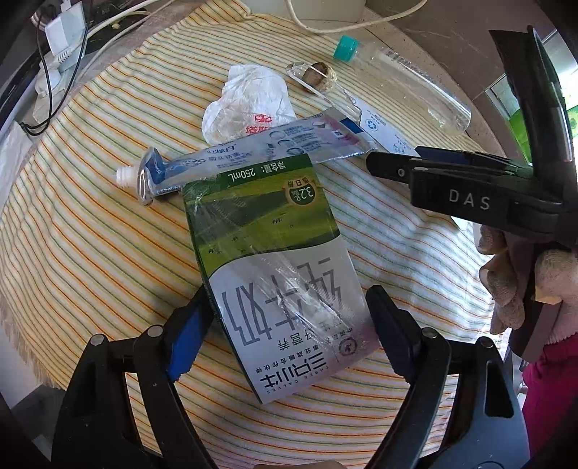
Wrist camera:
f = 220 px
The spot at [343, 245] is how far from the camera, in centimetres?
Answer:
9.6
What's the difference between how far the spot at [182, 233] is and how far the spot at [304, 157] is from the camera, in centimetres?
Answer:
2.1
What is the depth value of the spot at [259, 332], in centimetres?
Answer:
8.3
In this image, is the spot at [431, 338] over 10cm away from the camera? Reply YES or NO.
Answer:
NO
